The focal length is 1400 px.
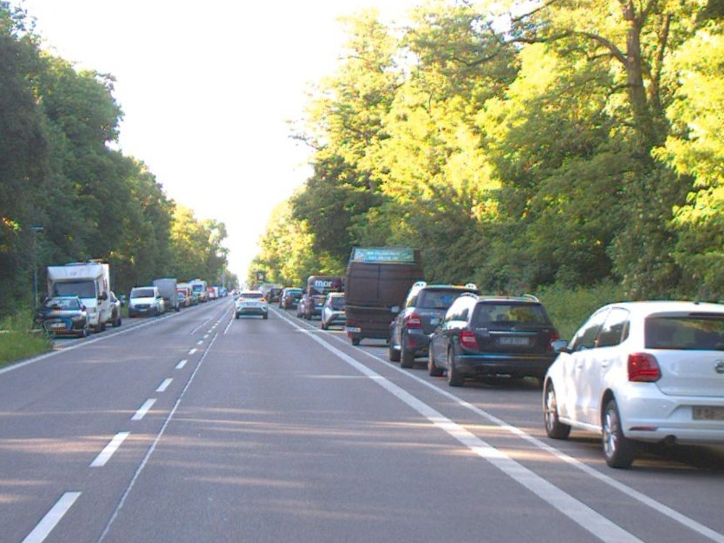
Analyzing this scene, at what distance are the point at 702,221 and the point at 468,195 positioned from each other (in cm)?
3624

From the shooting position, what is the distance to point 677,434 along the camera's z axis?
41.0ft

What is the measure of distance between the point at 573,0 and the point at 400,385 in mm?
21632

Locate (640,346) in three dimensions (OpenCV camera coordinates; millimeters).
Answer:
(2474, 641, 12684)

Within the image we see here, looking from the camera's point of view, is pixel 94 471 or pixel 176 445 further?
pixel 176 445

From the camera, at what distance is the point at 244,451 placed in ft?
43.5

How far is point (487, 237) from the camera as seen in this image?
64.1 m

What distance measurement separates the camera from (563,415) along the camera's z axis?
1506 cm

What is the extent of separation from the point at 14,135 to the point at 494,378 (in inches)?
1144

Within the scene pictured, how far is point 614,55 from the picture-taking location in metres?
40.1

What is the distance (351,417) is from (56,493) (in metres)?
7.00

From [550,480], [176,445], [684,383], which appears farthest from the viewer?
[176,445]

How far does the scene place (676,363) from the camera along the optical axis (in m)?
12.5

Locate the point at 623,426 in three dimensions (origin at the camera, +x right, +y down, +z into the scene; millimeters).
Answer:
(2293, 1298, 12469)

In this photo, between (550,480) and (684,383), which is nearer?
(550,480)

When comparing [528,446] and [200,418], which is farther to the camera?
[200,418]

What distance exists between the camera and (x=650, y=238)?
39185 mm

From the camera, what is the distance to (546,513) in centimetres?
987

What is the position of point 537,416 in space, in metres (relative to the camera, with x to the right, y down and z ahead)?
(2.18, 1.73, 17.72)

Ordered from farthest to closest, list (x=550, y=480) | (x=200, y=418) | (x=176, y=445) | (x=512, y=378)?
1. (x=512, y=378)
2. (x=200, y=418)
3. (x=176, y=445)
4. (x=550, y=480)

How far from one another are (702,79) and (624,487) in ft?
77.7

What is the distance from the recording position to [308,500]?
33.6 ft

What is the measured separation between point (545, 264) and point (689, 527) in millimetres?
45039
